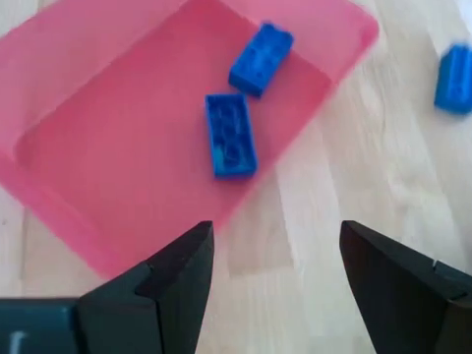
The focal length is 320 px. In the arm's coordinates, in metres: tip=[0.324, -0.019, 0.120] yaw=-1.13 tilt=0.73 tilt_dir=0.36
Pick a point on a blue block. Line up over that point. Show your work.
Blue block: pixel (267, 49)
Spot straight below the gripper: (247, 269)
Gap right in the image ~ 0.015 m
Gap up in the image ~ 0.180 m
Image right, in the arm's axes = (cos(yaw), sin(yaw)) = (cos(-1.13), sin(-1.13)) = (0.427, -0.904)
Image up, in the arm's axes = (-sin(yaw), cos(yaw)) = (0.904, 0.427)
Move = gap right * image right + gap up * image up = 0.015 * (0.427, -0.904) + 0.180 * (0.904, 0.427) = (0.169, 0.063) m
New position = tip + move = (0.324, -0.019) + (0.169, 0.063) = (0.493, 0.044) m
Length of the move = sqrt(0.169**2 + 0.063**2) = 0.180 m
Lined up before the move (within 0.02 m)? 0.180 >= 0.02, so no
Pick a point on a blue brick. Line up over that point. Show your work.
Blue brick: pixel (235, 160)
Spot straight below the gripper: (247, 269)
Gap right in the image ~ -0.012 m
Gap up in the image ~ 0.074 m
Image right, in the arm's axes = (cos(yaw), sin(yaw)) = (cos(-1.13), sin(-1.13)) = (0.427, -0.904)
Image up, in the arm's axes = (-sin(yaw), cos(yaw)) = (0.904, 0.427)
Move = gap right * image right + gap up * image up = -0.012 * (0.427, -0.904) + 0.074 * (0.904, 0.427) = (0.062, 0.042) m
New position = tip + move = (0.324, -0.019) + (0.062, 0.042) = (0.386, 0.023) m
Length of the move = sqrt(0.062**2 + 0.042**2) = 0.075 m
Lined up before the move (within 0.02 m)? 0.075 >= 0.02, so no
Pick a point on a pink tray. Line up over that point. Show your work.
Pink tray: pixel (69, 108)
Spot straight below the gripper: (247, 269)
Gap right in the image ~ -0.146 m
Gap up in the image ~ 0.123 m
Image right, in the arm's axes = (cos(yaw), sin(yaw)) = (cos(-1.13), sin(-1.13)) = (0.427, -0.904)
Image up, in the arm's axes = (-sin(yaw), cos(yaw)) = (0.904, 0.427)
Move = gap right * image right + gap up * image up = -0.146 * (0.427, -0.904) + 0.123 * (0.904, 0.427) = (0.049, 0.185) m
New position = tip + move = (0.324, -0.019) + (0.049, 0.185) = (0.373, 0.166) m
Length of the move = sqrt(0.049**2 + 0.185**2) = 0.191 m
Lined up before the move (within 0.02 m)? 0.191 >= 0.02, so no
